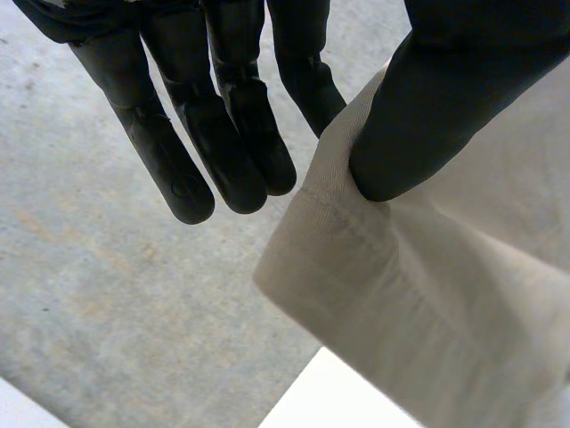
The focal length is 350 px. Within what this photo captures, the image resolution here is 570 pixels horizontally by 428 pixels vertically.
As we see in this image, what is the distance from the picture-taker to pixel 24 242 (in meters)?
0.632

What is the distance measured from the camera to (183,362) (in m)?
0.695

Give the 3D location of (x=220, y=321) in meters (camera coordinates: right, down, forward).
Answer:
(-0.134, 0.214, 0.714)

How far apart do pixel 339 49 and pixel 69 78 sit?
57.2cm

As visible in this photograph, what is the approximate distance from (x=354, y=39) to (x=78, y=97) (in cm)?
61.0

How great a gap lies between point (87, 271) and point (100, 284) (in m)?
0.034

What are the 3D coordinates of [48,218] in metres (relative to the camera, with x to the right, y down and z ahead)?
(-0.440, 0.002, 0.643)

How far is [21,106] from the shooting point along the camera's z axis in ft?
2.108

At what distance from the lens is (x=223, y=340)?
715mm

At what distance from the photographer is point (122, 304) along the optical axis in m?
0.668

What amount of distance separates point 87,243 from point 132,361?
0.242m

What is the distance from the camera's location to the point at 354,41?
82.2cm

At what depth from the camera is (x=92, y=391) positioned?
2.138ft

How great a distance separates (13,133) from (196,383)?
0.589 meters

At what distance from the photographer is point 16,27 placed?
0.644 m

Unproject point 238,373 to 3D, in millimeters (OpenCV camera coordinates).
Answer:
(-99, 324, 722)

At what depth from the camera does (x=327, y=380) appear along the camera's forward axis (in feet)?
2.206

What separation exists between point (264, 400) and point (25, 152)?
67.8 centimetres
